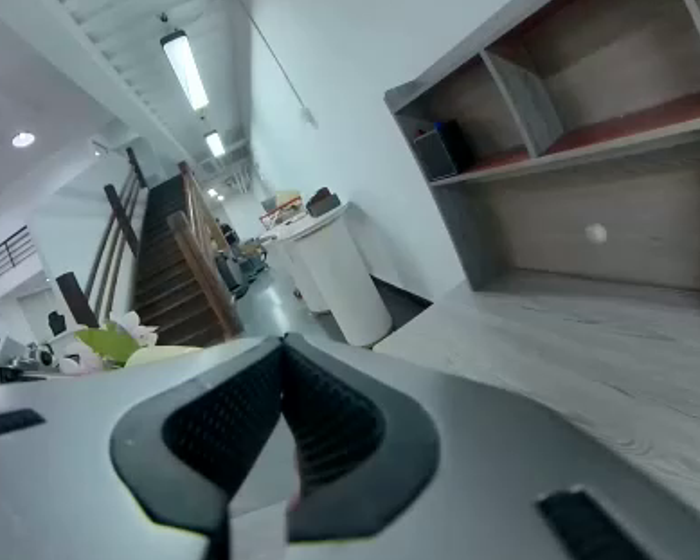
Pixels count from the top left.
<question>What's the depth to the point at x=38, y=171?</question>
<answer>Approx. 186.0 centimeters</answer>
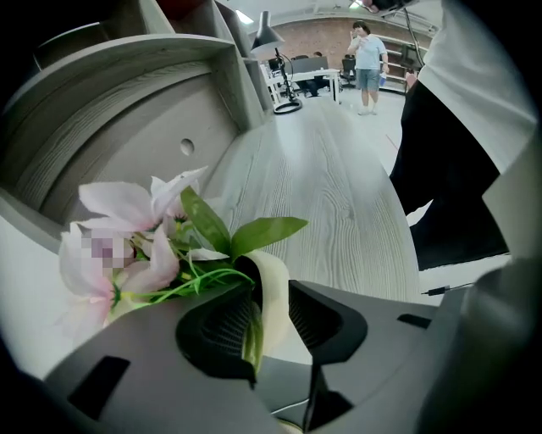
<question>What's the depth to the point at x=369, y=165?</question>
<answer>Approx. 22.7 centimeters</answer>
